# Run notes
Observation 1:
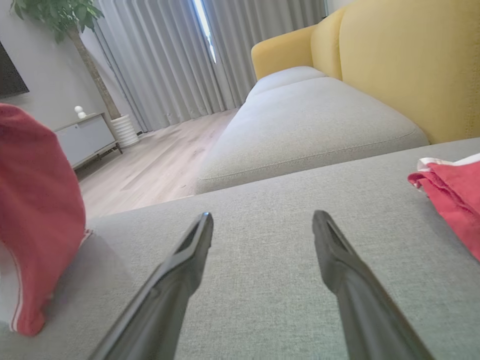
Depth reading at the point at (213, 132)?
262 centimeters.
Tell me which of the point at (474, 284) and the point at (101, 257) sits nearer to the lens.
The point at (474, 284).
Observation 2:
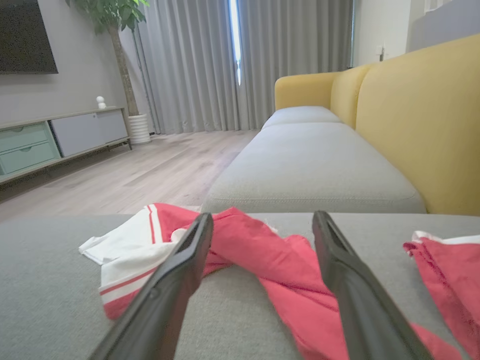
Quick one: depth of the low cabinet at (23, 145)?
195 centimeters.
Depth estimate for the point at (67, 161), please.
280 centimeters.
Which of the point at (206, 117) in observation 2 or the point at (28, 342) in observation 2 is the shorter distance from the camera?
The point at (28, 342) in observation 2.
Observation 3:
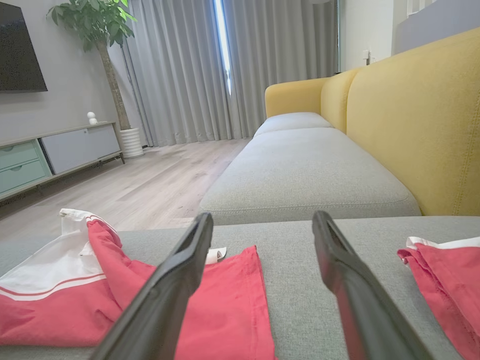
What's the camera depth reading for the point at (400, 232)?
34 centimeters.
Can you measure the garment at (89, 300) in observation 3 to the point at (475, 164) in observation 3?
66 centimeters.
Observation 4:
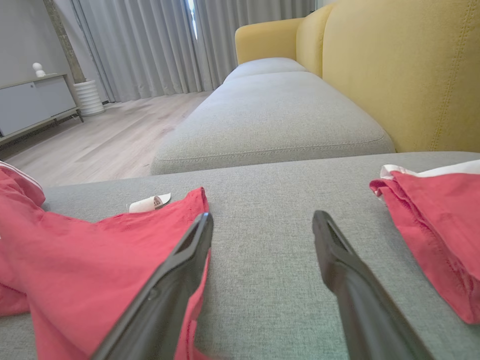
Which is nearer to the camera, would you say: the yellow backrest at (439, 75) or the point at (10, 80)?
The yellow backrest at (439, 75).
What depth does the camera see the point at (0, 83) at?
231 centimeters.
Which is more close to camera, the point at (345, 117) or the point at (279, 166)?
The point at (279, 166).
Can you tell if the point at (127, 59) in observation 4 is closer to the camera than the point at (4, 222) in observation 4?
No.
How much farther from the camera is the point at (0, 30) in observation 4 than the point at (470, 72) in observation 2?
187 centimeters.
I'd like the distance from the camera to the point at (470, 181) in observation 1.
18 centimeters.
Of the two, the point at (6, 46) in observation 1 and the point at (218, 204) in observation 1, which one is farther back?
The point at (6, 46) in observation 1.
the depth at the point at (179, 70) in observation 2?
371 centimeters.
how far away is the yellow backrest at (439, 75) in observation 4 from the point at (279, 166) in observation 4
35 centimeters.
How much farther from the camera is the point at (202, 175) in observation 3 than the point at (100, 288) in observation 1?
190 centimeters.
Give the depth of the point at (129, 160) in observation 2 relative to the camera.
258 centimeters.
